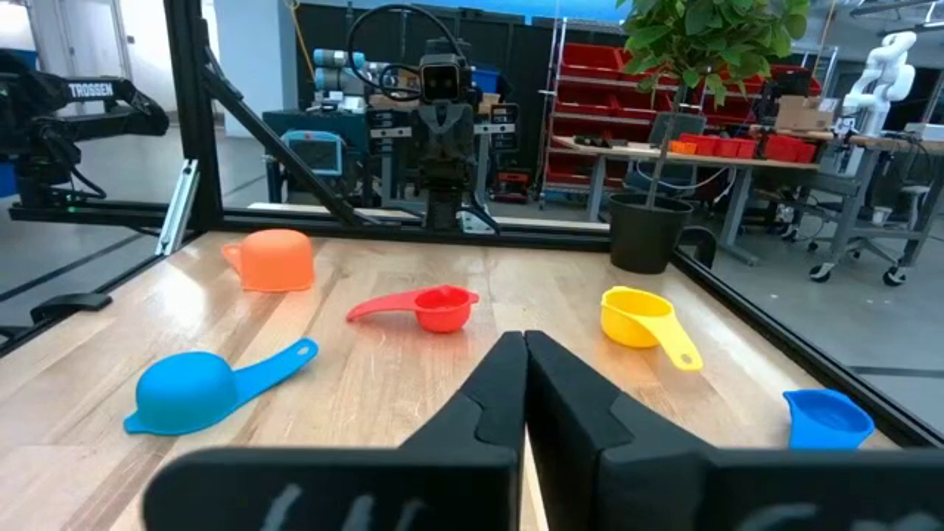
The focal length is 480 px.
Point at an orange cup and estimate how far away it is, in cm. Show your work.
Pixel: (270, 260)
Endpoints: (268, 230), (268, 291)
Size in pixels = 291 - 230 = 61 px
Real size ~ 6.7 cm
Distance from the camera = focal length * real size / size in pixels = 480 * 6.7 / 61 = 52.7 cm
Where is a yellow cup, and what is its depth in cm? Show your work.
Pixel: (640, 325)
Endpoints: (602, 304), (692, 342)
Size in pixels = sqrt((692 - 602)**2 + (342 - 304)**2) = 98 px
Real size ~ 8.8 cm
Distance from the camera = focal length * real size / size in pixels = 480 * 8.8 / 98 = 43.1 cm
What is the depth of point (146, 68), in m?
4.186
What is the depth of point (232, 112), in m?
0.659
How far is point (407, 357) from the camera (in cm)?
42.9
